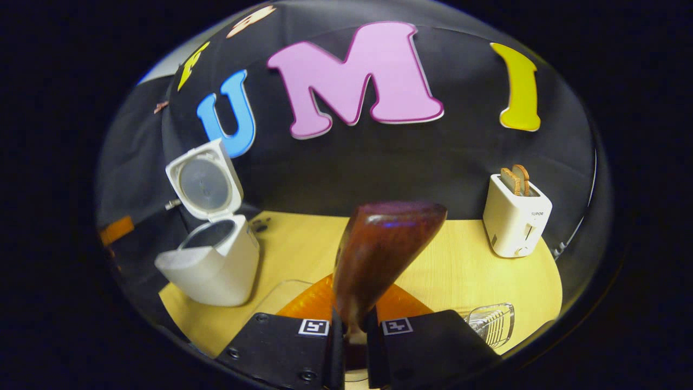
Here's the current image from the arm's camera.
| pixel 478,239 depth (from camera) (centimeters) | 36.3 |
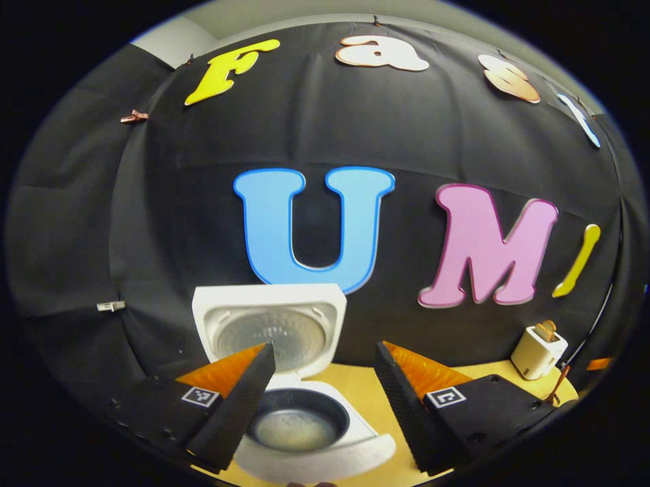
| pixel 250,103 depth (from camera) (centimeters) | 38.5 |
